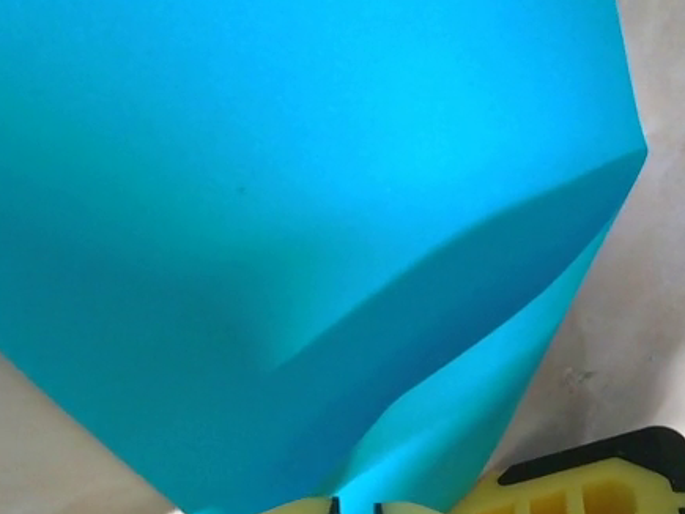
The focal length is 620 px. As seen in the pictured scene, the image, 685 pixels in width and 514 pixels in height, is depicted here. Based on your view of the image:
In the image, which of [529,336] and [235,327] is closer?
[235,327]

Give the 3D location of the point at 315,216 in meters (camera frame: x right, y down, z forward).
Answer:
(-0.004, -0.006, 0.095)

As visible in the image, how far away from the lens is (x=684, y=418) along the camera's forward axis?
0.180 metres

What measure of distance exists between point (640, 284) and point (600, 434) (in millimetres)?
41

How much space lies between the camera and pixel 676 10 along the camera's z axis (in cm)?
12.5

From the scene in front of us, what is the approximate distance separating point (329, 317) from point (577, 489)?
0.065 m

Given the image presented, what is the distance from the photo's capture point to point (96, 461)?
3.42 inches

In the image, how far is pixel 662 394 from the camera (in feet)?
0.553

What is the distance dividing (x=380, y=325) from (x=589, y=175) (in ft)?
0.179

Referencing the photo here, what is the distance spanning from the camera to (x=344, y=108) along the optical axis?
0.092 meters

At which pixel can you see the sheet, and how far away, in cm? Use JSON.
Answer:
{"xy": [255, 156], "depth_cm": 8.7}

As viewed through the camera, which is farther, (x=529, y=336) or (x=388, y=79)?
(x=529, y=336)

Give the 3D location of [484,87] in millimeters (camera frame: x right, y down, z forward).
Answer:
(24, -28, 105)

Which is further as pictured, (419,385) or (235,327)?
(419,385)

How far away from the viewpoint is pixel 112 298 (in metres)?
0.082

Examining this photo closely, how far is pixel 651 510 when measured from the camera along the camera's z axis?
10.9 centimetres

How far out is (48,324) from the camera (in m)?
0.078
